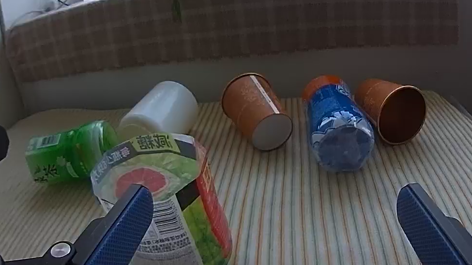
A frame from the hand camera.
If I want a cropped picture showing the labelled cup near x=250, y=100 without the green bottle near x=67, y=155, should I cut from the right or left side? left
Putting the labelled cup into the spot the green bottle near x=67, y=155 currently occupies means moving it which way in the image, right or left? left
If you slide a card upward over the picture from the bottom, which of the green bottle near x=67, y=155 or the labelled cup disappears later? the labelled cup
